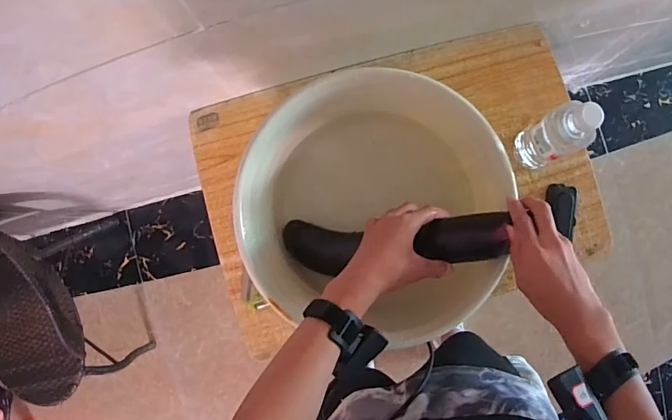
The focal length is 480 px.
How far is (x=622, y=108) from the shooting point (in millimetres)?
1488

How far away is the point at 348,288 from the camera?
1.657 feet

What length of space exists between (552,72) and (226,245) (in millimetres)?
601

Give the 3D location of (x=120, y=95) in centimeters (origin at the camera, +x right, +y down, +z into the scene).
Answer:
(-30.4, -14.8, 61.0)

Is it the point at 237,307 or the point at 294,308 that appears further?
the point at 237,307

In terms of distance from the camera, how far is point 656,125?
1.471m

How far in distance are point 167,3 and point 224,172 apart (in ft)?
1.180

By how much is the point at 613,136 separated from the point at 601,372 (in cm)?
134.7

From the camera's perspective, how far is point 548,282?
466 millimetres

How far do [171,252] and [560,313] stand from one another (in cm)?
133.8

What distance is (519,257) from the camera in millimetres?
499

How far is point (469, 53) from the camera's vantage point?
2.358 ft

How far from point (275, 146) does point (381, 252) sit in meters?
0.208

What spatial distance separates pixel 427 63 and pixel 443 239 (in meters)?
0.296

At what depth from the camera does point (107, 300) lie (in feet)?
5.158

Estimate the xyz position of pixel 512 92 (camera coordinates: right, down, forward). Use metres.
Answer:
(0.283, -0.188, 0.725)

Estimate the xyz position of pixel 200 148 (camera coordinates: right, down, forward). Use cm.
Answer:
(-21.7, -9.3, 74.5)

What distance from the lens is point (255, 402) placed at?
430 millimetres

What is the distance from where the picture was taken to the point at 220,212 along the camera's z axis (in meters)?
0.745
